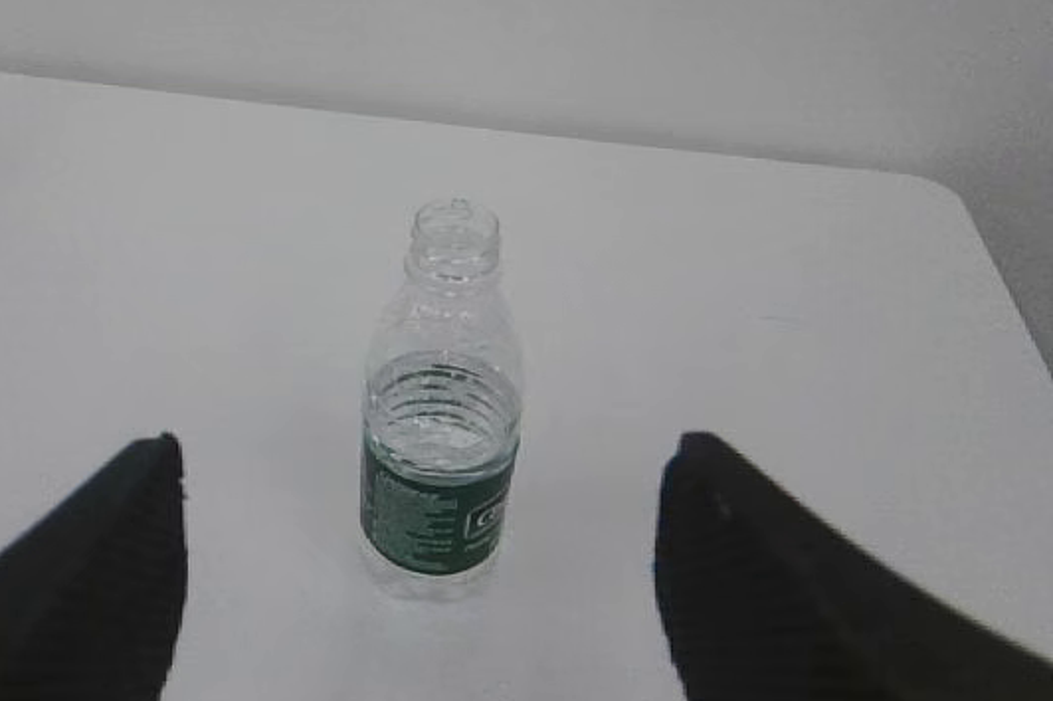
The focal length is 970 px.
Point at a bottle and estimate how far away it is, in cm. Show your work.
Location: (444, 432)
Endpoints: (367, 386), (521, 391)
Apparent size = √((521 - 367)² + (391 - 386)²) = 154 px
Actual size ≈ 5.8 cm
Depth = focal length · actual size / apparent size = 970 · 5.8 / 154 = 36.5 cm
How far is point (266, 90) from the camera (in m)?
0.732
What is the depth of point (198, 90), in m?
0.738
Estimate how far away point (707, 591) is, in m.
0.102
